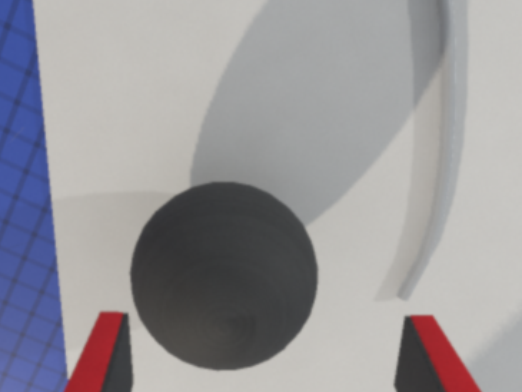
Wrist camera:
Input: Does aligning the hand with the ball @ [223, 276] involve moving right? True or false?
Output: false
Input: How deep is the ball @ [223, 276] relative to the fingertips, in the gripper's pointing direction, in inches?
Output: approx. 0.9 inches
